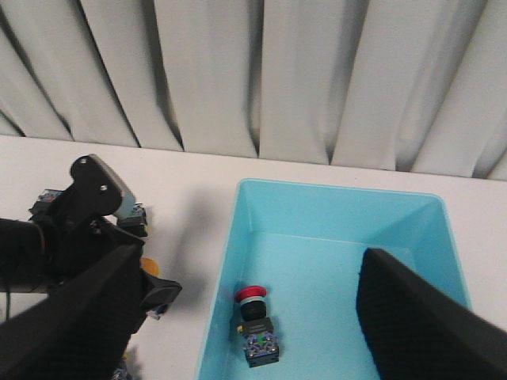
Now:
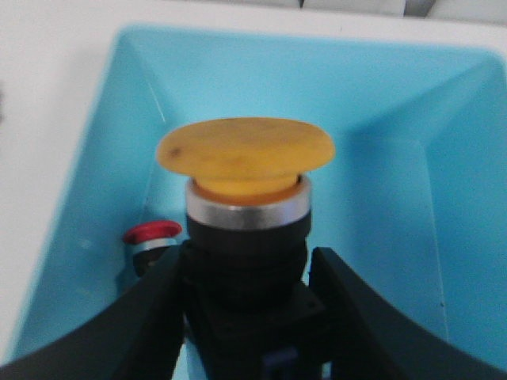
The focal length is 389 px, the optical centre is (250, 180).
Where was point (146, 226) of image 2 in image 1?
[246, 288]
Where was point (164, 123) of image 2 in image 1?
[251, 231]
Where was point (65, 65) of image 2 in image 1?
[189, 198]
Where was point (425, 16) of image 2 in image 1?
[409, 170]
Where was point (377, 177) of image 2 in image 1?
hidden
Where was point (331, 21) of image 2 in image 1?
[349, 173]
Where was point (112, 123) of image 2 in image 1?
[235, 229]
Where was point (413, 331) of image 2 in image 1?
on the gripper
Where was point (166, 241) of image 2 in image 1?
[258, 298]
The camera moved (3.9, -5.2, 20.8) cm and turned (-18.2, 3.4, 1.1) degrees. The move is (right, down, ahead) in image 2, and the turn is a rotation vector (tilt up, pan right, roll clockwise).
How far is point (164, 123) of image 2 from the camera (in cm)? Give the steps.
In image 1: (251, 231)
Lens distortion: small
Without the rotation = (251, 231) rotated by (18.2, -3.4, -1.1) degrees = (227, 106)
Parallax in x = 227 - 164 = 63 px
Pixels from centre = 227 - 250 = -23 px
Depth = (focal length * move right - pixels from centre * move ahead) / parallax = (389 * 3.9 - (-23) * 20.8) / 63 = (1517.1 - (-478.4)) / 63 = 1995.5 / 63 = 31.7 cm
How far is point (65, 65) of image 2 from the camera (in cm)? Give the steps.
In image 1: (189, 198)
Lens distortion: small
Without the rotation = (189, 198) rotated by (18.2, -3.4, -1.1) degrees = (161, 73)
Parallax in x = 161 - 65 = 96 px
Pixels from centre = 161 - 250 = -89 px
Depth = (focal length * move right - pixels from centre * move ahead) / parallax = (389 * 3.9 - (-89) * 20.8) / 96 = (1517.1 - (-1851.2)) / 96 = 3368.3 / 96 = 35.1 cm
